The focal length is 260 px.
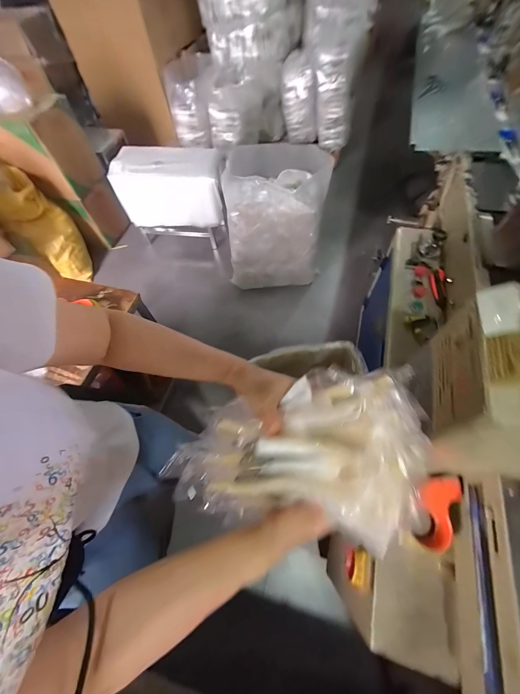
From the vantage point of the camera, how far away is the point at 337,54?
1.907 metres

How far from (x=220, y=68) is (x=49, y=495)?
9.559 ft

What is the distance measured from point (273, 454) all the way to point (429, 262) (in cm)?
96.7

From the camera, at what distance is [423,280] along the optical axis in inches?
34.27

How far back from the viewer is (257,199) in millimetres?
1252

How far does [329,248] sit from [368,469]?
159.3 centimetres

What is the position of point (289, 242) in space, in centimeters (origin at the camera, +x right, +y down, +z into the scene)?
(16.1, -56.3, 142.3)

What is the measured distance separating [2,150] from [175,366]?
1995 mm

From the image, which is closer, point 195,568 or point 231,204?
point 195,568

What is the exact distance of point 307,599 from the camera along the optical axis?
37.87 inches

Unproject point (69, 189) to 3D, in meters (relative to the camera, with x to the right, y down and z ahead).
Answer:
(-1.137, -0.938, 1.570)

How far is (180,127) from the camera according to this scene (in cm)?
211.8

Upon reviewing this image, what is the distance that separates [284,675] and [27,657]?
145.9 cm

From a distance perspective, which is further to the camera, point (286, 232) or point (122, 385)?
point (286, 232)

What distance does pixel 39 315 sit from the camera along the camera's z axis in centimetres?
22.0

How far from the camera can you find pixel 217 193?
1.595 metres

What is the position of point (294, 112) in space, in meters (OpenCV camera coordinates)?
(0.291, -1.982, 2.228)

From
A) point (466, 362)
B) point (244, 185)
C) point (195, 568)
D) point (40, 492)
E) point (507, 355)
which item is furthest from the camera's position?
point (244, 185)

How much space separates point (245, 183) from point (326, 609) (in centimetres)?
173.8

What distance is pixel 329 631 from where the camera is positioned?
114.5 centimetres

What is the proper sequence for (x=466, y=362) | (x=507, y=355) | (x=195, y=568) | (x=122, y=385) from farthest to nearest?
(x=122, y=385), (x=466, y=362), (x=507, y=355), (x=195, y=568)

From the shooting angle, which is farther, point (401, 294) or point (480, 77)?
point (480, 77)

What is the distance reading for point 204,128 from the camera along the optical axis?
1.999 m
